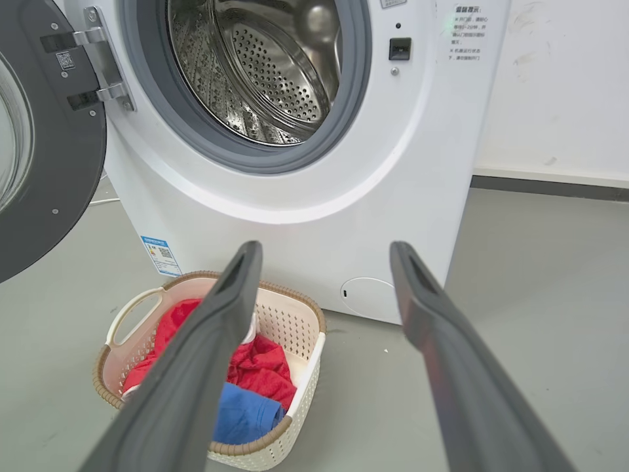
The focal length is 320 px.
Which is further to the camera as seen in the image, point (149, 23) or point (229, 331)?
point (149, 23)

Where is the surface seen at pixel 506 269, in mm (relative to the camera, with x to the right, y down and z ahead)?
(437, 75, 723)

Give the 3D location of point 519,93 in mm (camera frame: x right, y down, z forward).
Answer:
(529, -369, 810)

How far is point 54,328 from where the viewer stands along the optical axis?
702 mm

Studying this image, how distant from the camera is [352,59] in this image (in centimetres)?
35.8

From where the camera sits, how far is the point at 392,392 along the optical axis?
53.5 centimetres

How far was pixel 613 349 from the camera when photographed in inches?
21.67

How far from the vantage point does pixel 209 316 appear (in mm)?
81

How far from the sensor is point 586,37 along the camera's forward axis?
69.6 centimetres

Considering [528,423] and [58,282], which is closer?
[528,423]

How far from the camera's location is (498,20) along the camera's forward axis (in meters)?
0.282

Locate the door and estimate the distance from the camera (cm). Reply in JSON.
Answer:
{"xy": [61, 163], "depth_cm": 45.3}

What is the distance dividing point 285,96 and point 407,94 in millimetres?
480

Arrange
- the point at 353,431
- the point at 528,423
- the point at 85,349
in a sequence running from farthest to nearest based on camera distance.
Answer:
the point at 85,349 > the point at 353,431 > the point at 528,423

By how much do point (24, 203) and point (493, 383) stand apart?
0.580 meters

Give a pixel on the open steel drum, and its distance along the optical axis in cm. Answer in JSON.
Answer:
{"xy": [269, 66], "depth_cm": 74.9}

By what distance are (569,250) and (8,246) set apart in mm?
1089

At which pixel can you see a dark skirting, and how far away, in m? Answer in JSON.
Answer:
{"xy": [585, 191], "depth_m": 0.893}

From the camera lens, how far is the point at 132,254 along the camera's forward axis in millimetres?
879

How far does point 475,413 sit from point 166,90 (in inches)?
21.85
